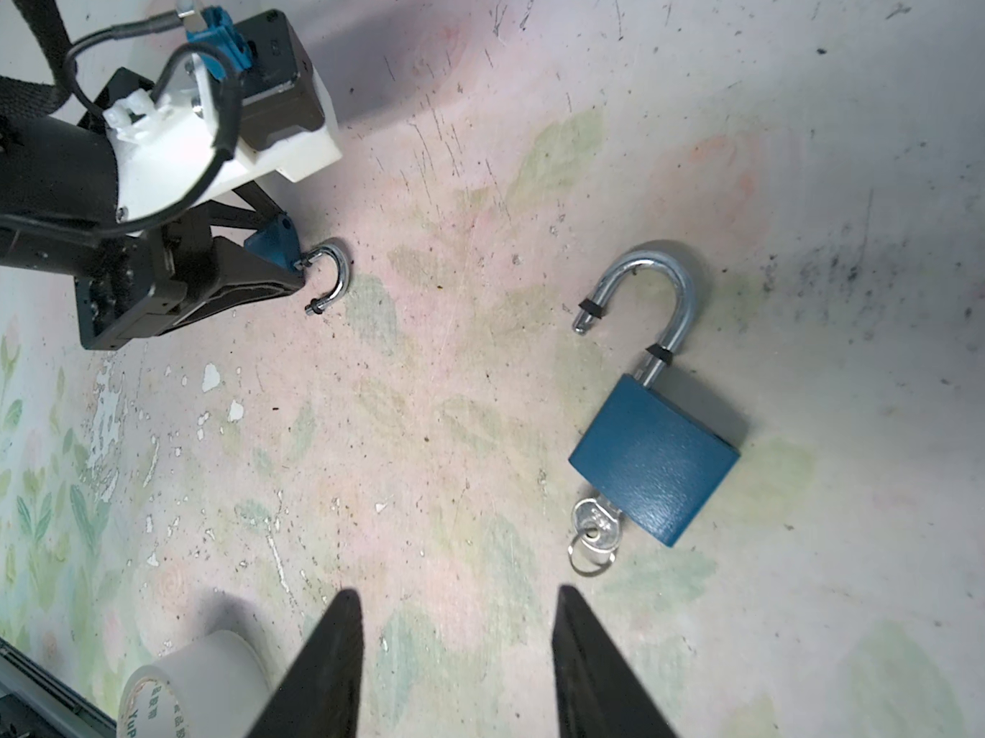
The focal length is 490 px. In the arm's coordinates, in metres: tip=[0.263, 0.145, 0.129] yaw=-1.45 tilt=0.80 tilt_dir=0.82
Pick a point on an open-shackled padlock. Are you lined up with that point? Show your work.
Open-shackled padlock: at (655, 463)
Going straight down, the gripper lands at: (603, 505)
Gap right in the picture ≈ 0.021 m
Gap up in the picture ≈ 0.017 m
Picture right, in the arm's axes = (cos(yaw), sin(yaw)) = (cos(-1.45), sin(-1.45)) = (0.121, -0.993)
Picture up, in the arm's axes = (-sin(yaw), cos(yaw)) = (0.993, 0.121)
Move = gap right × picture right + gap up × picture up = 0.021 × (0.121, -0.993) + 0.017 × (0.993, 0.121) = (0.019, -0.019) m
New position = tip + move = (0.263, 0.145) + (0.019, -0.019) = (0.282, 0.126) m
Length of the move = √(0.019² + (-0.019)²) = 0.027 m
Lined up (within 0.02 m)? 0.027 ≥ 0.02, so no
